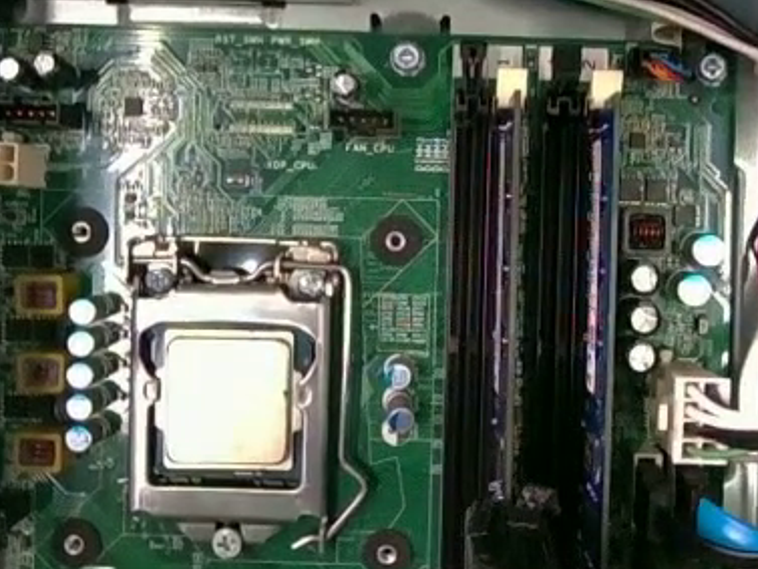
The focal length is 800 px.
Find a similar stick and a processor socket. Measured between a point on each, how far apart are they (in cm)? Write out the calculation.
Similar stick: pixel (598, 318), depth ≈ 17.2 cm
Processor socket: pixel (228, 401), depth ≈ 18.4 cm
Difference in the image plane ≈ 8.6 cm
Depth difference = 18.4 - 17.2 = 1.2 cm
Distance = sqrt(difference in the image plane^2 + depth difference^2) = sqrt(8.6^2 + 1.2^2) = 8.7 cm
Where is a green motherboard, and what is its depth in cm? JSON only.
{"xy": [220, 137], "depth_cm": 19.0}
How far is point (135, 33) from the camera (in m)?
0.190
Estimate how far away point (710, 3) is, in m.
0.182
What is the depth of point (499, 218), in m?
0.185
